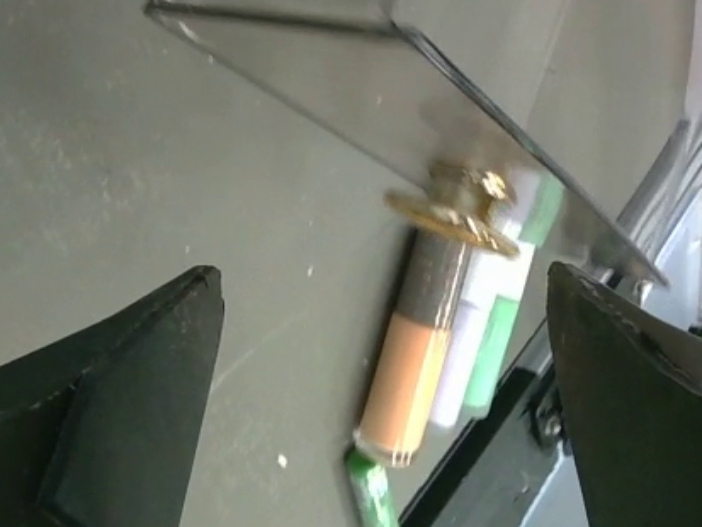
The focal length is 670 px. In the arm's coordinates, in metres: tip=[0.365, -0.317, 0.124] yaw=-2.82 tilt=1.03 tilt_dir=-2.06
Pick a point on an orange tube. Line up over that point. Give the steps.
Orange tube: at (412, 373)
Where the gripper would land: (131, 205)
Gap right in the image ≈ 0.129 m
Gap up in the image ≈ -0.109 m
Image right, in the arm's axes = (cos(yaw), sin(yaw)) = (cos(-2.82), sin(-2.82)) = (-0.949, -0.316)
Image up, in the arm's axes = (-sin(yaw), cos(yaw)) = (0.316, -0.949)
Move = gap right * image right + gap up * image up = 0.129 * (-0.949, -0.316) + (-0.109) * (0.316, -0.949) = (-0.157, 0.063) m
Target = tip + move = (0.365, -0.317) + (-0.157, 0.063) = (0.208, -0.254) m
Length of the move = sqrt((-0.157)^2 + 0.063^2) = 0.169 m
Lined up already (within 0.02 m)? 0.169 >= 0.02, so no
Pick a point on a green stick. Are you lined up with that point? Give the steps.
Green stick: at (373, 500)
Where the gripper would land: (131, 205)
Gap right in the image ≈ 0.111 m
Gap up in the image ≈ -0.178 m
Image right, in the arm's axes = (cos(yaw), sin(yaw)) = (cos(-2.82), sin(-2.82)) = (-0.949, -0.316)
Image up, in the arm's axes = (-sin(yaw), cos(yaw)) = (0.316, -0.949)
Move = gap right * image right + gap up * image up = 0.111 * (-0.949, -0.316) + (-0.178) * (0.316, -0.949) = (-0.162, 0.134) m
Target = tip + move = (0.365, -0.317) + (-0.162, 0.134) = (0.203, -0.183) m
Length of the move = sqrt((-0.162)^2 + 0.134^2) = 0.210 m
Lined up (within 0.02 m)? 0.210 >= 0.02, so no
